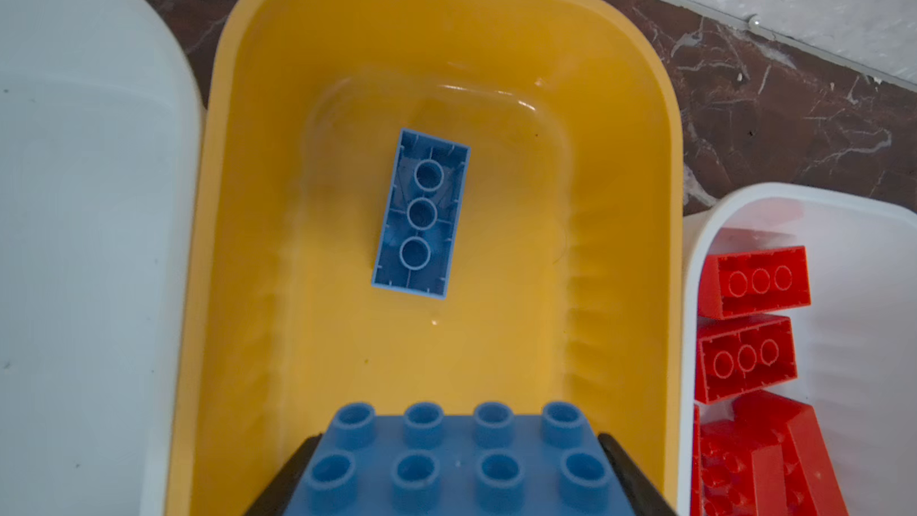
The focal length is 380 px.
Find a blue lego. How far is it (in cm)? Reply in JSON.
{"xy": [486, 496], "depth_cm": 6.4}
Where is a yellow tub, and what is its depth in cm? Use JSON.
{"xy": [377, 38], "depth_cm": 15.7}
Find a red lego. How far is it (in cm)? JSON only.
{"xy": [758, 281], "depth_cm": 21.1}
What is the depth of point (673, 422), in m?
0.142
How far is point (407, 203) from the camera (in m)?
0.166
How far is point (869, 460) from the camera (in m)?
0.209
